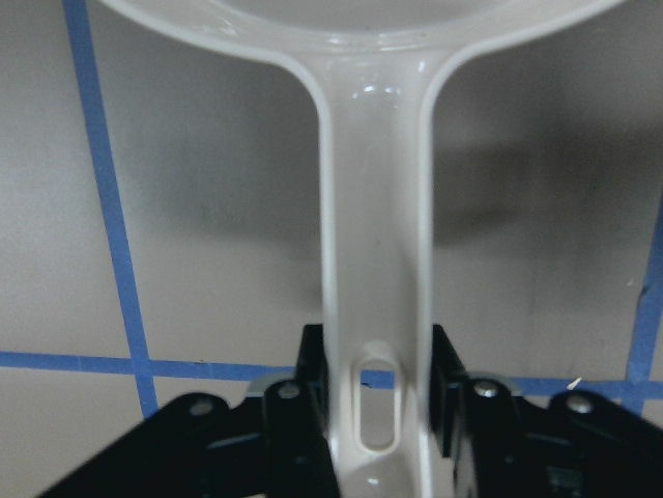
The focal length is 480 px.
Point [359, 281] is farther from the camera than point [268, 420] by eight centimetres.
